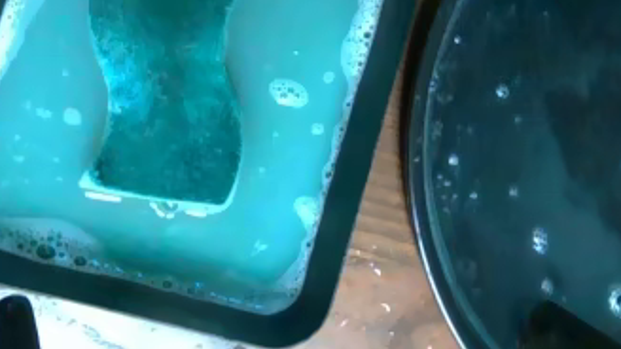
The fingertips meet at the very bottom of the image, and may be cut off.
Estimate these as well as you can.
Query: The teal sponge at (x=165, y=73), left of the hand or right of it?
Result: left
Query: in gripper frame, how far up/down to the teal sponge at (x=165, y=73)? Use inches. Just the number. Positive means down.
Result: 1.6
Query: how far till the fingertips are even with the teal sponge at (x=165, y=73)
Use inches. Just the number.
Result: 8.1
